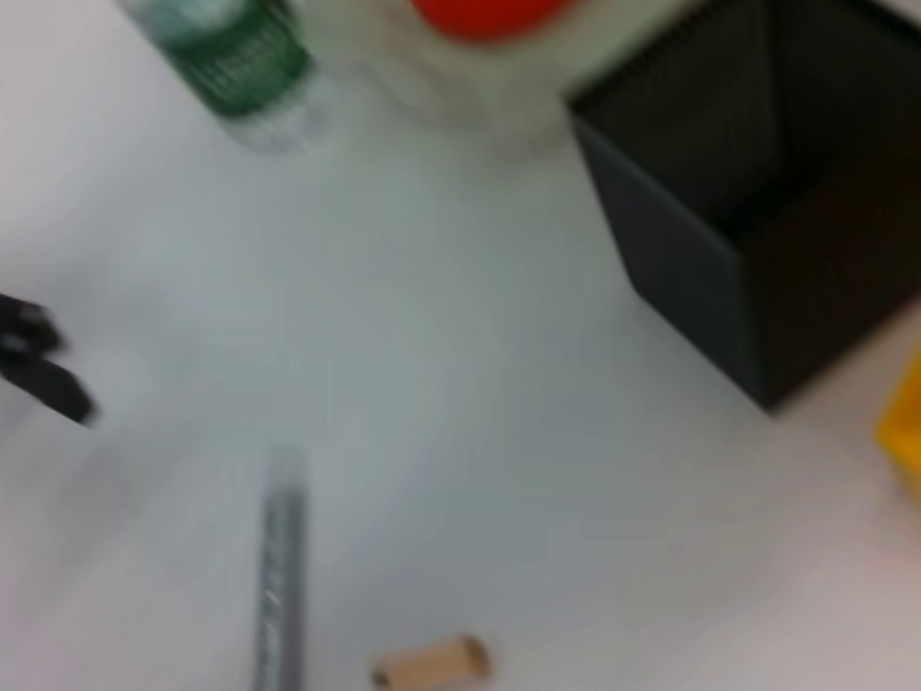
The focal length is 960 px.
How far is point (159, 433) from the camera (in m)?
0.389
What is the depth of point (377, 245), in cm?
39.3
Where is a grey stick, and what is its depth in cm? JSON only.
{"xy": [280, 597], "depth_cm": 33.3}
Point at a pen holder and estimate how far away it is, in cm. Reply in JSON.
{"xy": [762, 257], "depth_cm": 23.1}
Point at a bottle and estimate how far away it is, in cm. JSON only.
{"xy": [229, 40], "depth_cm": 38.8}
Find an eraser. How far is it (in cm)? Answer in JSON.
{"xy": [431, 666], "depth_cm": 30.5}
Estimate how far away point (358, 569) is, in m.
0.331
